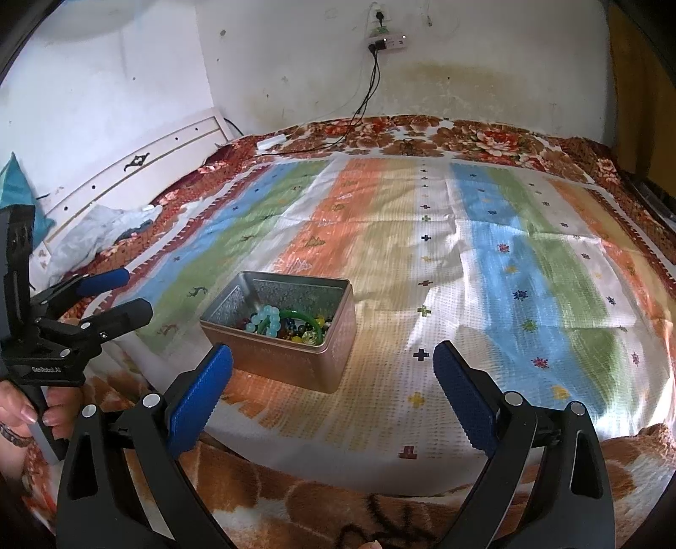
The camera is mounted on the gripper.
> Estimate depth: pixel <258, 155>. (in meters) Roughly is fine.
1.01 meters
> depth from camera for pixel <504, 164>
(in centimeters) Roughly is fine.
68 centimeters
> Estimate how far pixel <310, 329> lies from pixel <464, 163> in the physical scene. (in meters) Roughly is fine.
0.72 meters
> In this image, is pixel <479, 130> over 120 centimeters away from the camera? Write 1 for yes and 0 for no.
0
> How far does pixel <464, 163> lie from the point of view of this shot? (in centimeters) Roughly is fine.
69 centimeters
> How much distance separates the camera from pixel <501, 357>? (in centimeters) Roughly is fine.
22 centimeters
